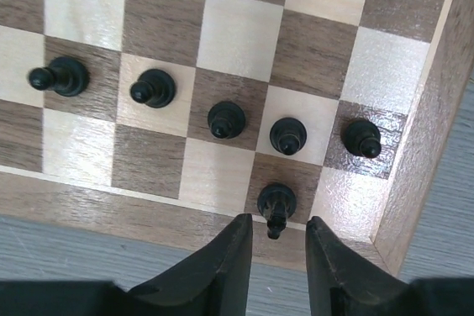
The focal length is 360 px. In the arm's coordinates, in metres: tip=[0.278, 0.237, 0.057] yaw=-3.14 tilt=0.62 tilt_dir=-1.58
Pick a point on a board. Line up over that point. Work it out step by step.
Board: at (307, 46)
Where the gripper would land: (276, 223)
Gap right in the picture ≈ 0.013 m
Gap up in the picture ≈ 0.070 m
Picture right, in the arm's axes = (cos(yaw), sin(yaw)) = (cos(-3.14), sin(-3.14)) = (-1.000, -0.002)
Picture up, in the arm's axes = (-sin(yaw), cos(yaw)) = (0.002, -1.000)
Move = gap right * picture right + gap up * picture up = 0.013 * (-1.000, -0.002) + 0.070 * (0.002, -1.000) = (-0.013, -0.070) m
Target = tip + move = (0.278, 0.237) + (-0.013, -0.070) = (0.265, 0.167) m
Length of the move = sqrt((-0.013)^2 + (-0.070)^2) = 0.071 m
Already lined up (within 0.02 m)? 0.071 >= 0.02, so no
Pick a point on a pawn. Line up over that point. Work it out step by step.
Pawn: at (64, 77)
Where the gripper would land: (276, 223)
Gap right in the picture ≈ -0.082 m
Gap up in the picture ≈ 0.058 m
Picture right, in the arm's axes = (cos(yaw), sin(yaw)) = (cos(-3.14), sin(-3.14)) = (-1.000, -0.002)
Picture up, in the arm's axes = (-sin(yaw), cos(yaw)) = (0.002, -1.000)
Move = gap right * picture right + gap up * picture up = -0.082 * (-1.000, -0.002) + 0.058 * (0.002, -1.000) = (0.082, -0.058) m
Target = tip + move = (0.278, 0.237) + (0.082, -0.058) = (0.360, 0.179) m
Length of the move = sqrt(0.082^2 + (-0.058)^2) = 0.100 m
Already lined up (within 0.02 m)? 0.100 >= 0.02, so no
